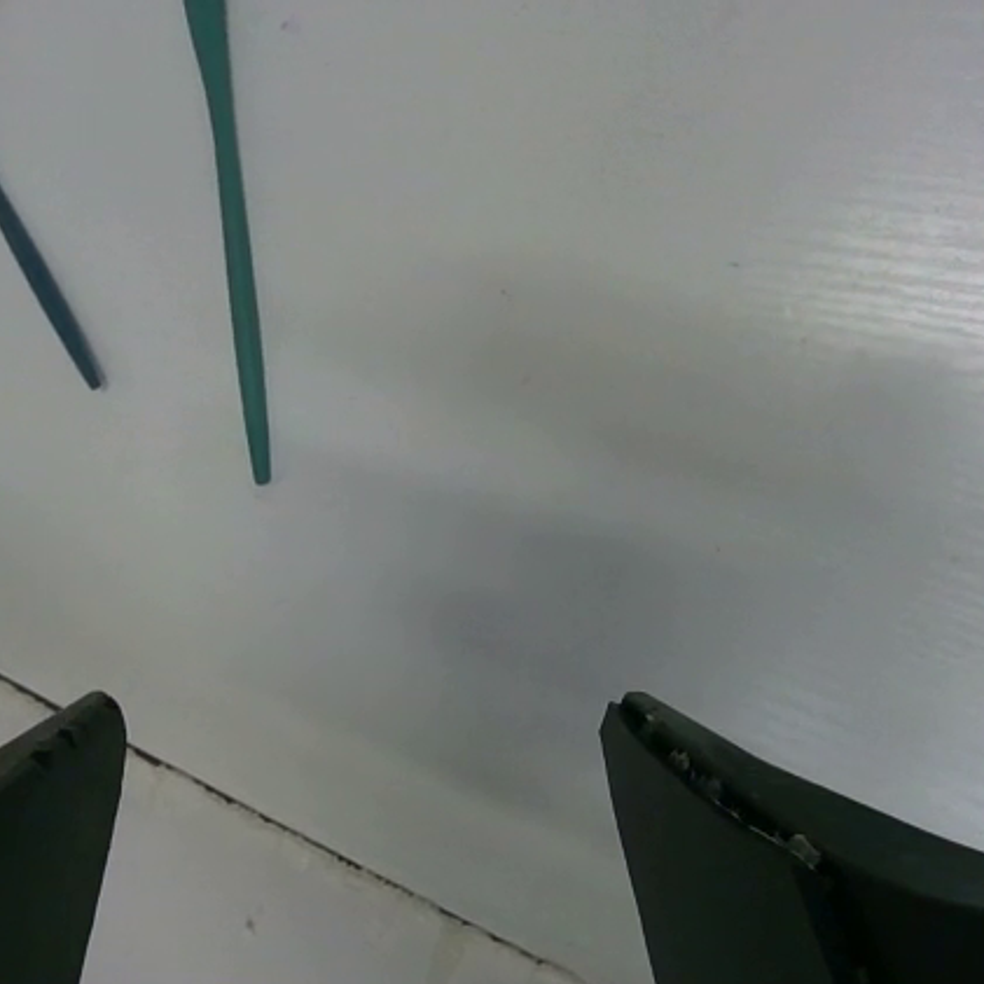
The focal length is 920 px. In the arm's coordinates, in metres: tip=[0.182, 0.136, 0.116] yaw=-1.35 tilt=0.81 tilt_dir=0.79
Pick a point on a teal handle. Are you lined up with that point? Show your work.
Teal handle: pixel (241, 262)
Where the gripper would land if lowered straight down: (596, 573)
Error right in the image ≈ -0.117 m
Error up in the image ≈ 0.093 m
Image right, in the arm's axes = (cos(yaw), sin(yaw)) = (cos(-1.35), sin(-1.35)) = (0.219, -0.976)
Image up, in the arm's axes = (-sin(yaw), cos(yaw)) = (0.976, 0.219)
Move = error right × image right + error up × image up = -0.117 × (0.219, -0.976) + 0.093 × (0.976, 0.219) = (0.065, 0.135) m
Target = tip + move = (0.182, 0.136) + (0.065, 0.135) = (0.247, 0.271) m
Length of the move = √(0.065² + 0.135²) = 0.150 m
Lined up (within 0.02 m)? 0.150 ≥ 0.02, so no
